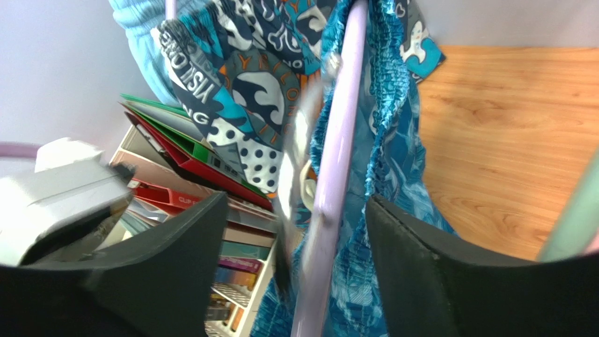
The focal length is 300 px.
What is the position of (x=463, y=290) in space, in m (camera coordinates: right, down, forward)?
(0.035, 0.026, 0.063)

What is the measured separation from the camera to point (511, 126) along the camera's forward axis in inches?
20.19

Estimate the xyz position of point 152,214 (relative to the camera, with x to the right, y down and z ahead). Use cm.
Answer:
(-17.4, 5.7, 36.5)

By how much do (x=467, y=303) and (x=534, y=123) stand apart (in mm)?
578

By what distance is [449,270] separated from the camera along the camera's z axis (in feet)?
0.226

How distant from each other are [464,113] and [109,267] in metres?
0.623

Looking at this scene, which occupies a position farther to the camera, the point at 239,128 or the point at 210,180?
the point at 210,180

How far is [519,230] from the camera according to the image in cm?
44.8

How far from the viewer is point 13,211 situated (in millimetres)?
102

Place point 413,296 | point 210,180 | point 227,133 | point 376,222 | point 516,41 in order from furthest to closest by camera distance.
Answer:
point 516,41, point 210,180, point 227,133, point 376,222, point 413,296

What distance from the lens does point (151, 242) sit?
8.7cm

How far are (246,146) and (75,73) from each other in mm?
320

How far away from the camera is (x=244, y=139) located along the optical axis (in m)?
0.338

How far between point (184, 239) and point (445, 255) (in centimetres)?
7.7

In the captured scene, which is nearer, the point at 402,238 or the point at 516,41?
the point at 402,238

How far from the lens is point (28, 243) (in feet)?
0.338

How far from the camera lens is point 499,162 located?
0.498m

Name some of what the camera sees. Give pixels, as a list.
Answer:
- lavender hanger [337,162]
